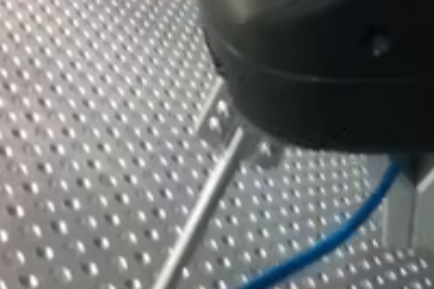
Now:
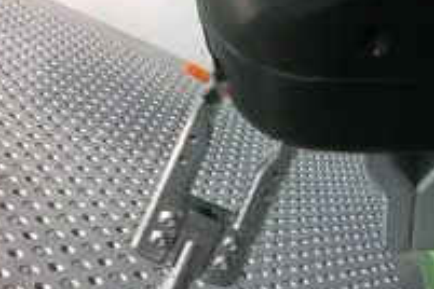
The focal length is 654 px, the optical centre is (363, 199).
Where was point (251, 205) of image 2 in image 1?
hidden
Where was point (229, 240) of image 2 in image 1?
hidden
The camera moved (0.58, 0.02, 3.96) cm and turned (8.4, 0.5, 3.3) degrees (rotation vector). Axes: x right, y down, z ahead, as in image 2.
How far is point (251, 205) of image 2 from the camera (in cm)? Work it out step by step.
Same point in image 1: hidden, so can't triangulate
Estimated depth: about 19.2 cm
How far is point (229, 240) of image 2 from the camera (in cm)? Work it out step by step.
Same point in image 1: hidden, so can't triangulate
Estimated depth: about 19.4 cm
